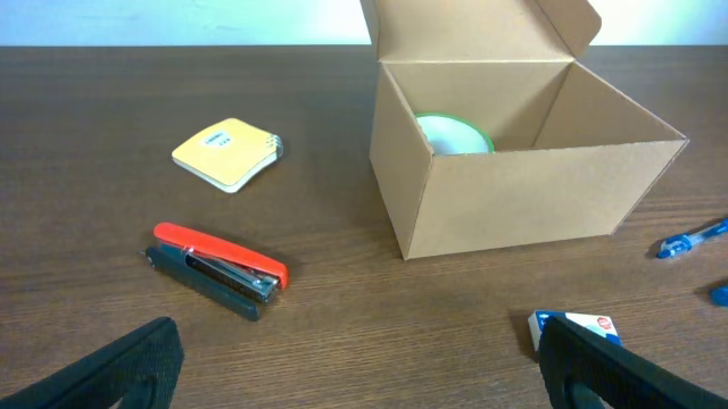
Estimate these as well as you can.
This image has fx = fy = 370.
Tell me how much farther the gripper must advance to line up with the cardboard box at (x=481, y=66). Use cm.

Roughly 28.0 centimeters.

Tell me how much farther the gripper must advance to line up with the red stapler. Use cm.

Roughly 13.2 centimeters.

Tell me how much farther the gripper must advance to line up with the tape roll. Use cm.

Roughly 26.9 centimeters.

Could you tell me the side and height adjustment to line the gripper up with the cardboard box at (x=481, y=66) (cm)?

Right: 10.5 centimeters and up: 3.9 centimeters.

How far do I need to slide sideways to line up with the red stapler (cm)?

Left: 8.9 centimeters.

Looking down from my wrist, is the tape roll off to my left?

No.

